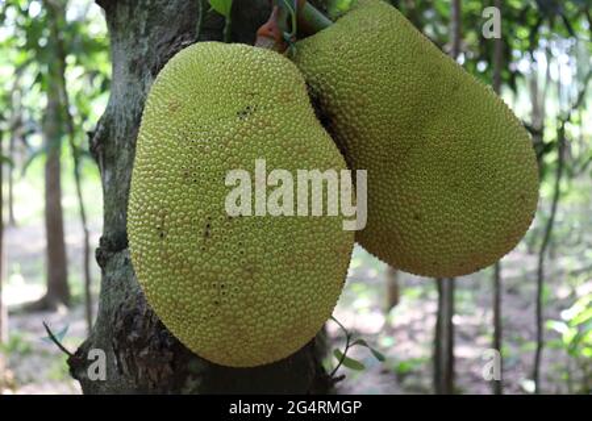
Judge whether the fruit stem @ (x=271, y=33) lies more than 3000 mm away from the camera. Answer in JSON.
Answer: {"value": false}
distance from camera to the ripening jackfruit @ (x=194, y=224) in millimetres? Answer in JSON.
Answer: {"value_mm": 1055}
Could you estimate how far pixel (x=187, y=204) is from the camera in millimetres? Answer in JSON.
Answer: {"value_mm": 1064}
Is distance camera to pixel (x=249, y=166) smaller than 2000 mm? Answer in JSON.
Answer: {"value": true}
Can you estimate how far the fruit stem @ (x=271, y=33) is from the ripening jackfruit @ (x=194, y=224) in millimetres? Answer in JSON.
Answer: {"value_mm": 324}
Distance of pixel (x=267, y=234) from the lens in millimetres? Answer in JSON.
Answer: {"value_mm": 1055}
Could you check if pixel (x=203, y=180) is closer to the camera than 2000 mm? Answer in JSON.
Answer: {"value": true}
